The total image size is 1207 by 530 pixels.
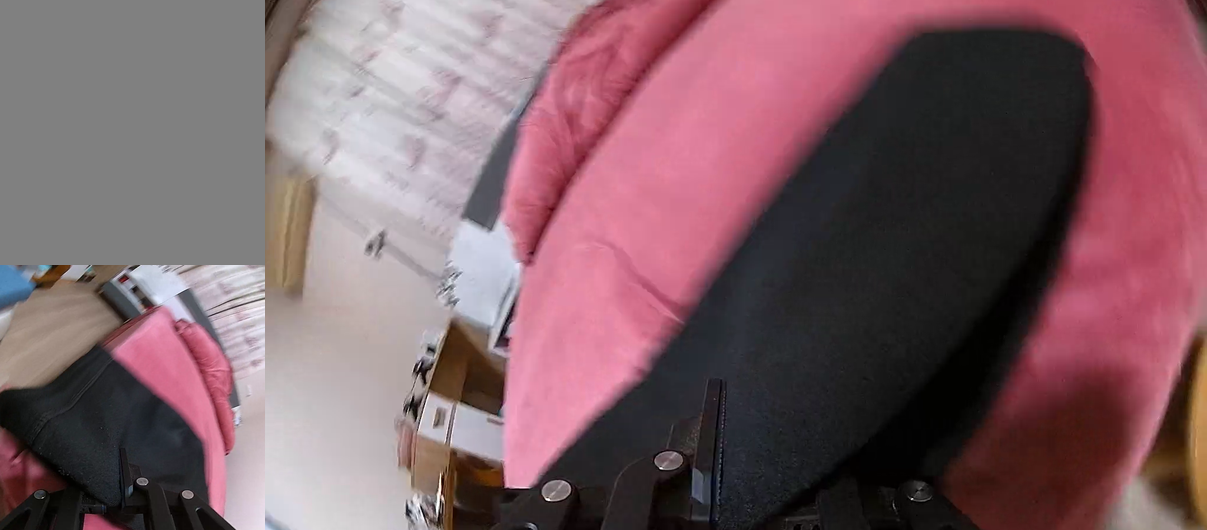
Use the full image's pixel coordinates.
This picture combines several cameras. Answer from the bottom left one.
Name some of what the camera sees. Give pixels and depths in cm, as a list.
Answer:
- wooden floor (49, 323): 73.2 cm
- pink bed cover (165, 369): 42.5 cm
- bunched pink duvet (210, 359): 113.7 cm

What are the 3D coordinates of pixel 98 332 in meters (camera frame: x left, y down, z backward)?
(0.260, -0.542, -1.113)

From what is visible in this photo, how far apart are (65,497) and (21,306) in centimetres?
102.6

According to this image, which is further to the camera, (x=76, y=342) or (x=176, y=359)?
(x=76, y=342)

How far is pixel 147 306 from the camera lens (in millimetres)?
1500

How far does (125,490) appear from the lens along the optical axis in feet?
0.221

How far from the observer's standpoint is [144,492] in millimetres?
66

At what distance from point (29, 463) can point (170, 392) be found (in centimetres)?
35.9

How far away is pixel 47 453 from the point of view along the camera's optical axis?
79 mm

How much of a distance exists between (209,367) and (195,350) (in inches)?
8.15

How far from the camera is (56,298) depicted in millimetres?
846

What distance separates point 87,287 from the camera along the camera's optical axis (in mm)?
1303

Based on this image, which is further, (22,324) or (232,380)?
(232,380)

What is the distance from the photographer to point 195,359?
1148 mm

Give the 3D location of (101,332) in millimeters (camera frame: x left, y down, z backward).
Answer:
(243, -555, -1144)

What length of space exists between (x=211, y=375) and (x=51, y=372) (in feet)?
4.074

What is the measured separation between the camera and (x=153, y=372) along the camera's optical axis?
35.4cm

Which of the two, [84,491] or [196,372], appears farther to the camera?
[196,372]
